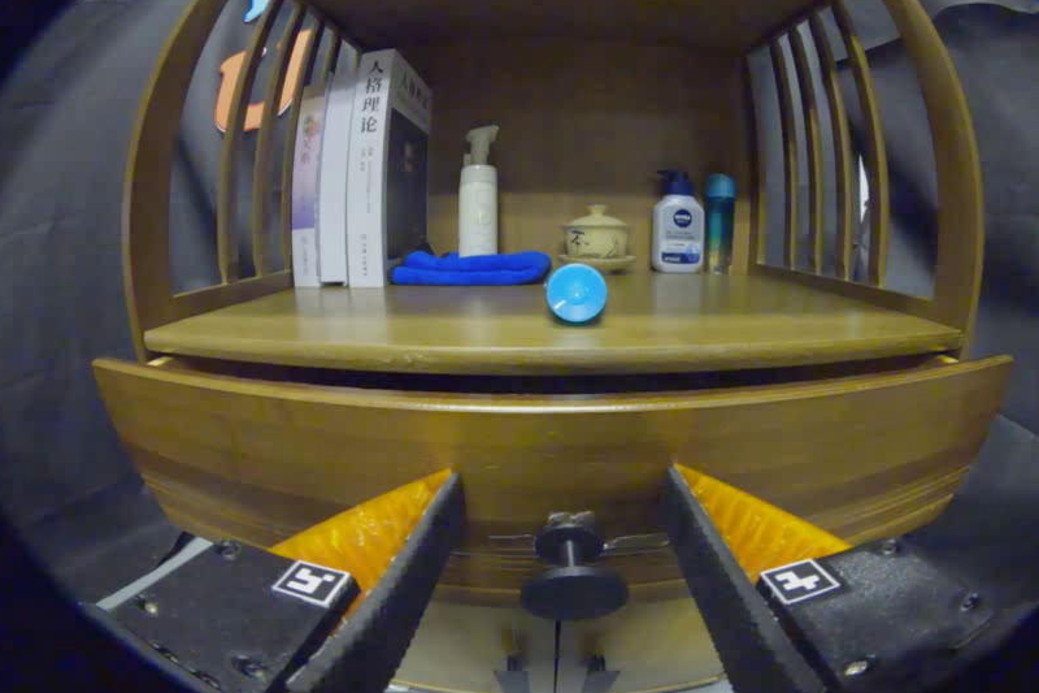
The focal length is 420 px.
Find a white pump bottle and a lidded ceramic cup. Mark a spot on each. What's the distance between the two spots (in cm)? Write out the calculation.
White pump bottle: at (478, 196), depth: about 47.7 cm
Lidded ceramic cup: at (596, 232), depth: about 45.0 cm
Offset across the image: about 15.0 cm
Depth offset = 47.7 - 45.0 = 2.7 cm
Straight-line distance = sqrt(offset across the image^2 + depth offset^2) = sqrt(15.0^2 + 2.7^2) = 15.2 cm
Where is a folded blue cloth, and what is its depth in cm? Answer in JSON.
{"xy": [472, 268], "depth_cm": 38.5}
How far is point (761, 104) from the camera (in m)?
0.45
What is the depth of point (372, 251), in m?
0.37
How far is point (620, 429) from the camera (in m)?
0.14
